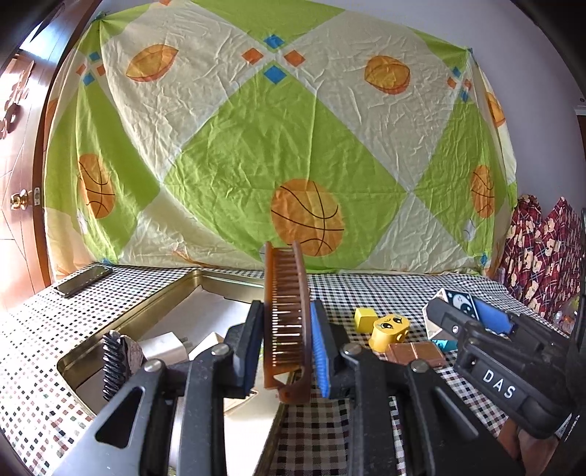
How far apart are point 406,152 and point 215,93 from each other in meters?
0.431

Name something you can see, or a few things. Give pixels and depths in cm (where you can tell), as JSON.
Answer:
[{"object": "yellow cube", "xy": [365, 319], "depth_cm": 28.9}, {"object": "brown comb", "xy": [287, 311], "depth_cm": 11.5}, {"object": "yellow face block", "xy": [390, 328], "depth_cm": 25.3}, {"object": "white charger", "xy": [164, 346], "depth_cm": 19.6}, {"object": "phone", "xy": [82, 280]}, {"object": "gold tin tray", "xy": [146, 315], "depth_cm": 23.8}]

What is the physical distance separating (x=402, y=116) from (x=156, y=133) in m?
0.544

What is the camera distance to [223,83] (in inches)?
13.74

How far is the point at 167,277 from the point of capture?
1.403 ft

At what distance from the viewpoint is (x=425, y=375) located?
57 mm

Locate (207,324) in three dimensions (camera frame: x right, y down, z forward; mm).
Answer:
(-108, 102, 282)

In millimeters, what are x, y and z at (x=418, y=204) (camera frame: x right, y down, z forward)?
(311, -109, 453)

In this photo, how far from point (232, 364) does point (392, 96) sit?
569 mm

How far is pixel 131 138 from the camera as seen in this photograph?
0.365 m

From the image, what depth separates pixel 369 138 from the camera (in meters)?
0.407

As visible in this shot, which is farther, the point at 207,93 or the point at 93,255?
the point at 93,255

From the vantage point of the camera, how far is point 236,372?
2.73 inches

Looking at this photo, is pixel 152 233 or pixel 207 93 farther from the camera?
pixel 152 233

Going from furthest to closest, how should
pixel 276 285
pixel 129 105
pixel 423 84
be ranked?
1. pixel 423 84
2. pixel 129 105
3. pixel 276 285

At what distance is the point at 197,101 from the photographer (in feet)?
1.162

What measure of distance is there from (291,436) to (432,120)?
65.4cm

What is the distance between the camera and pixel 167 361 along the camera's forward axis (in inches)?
7.46
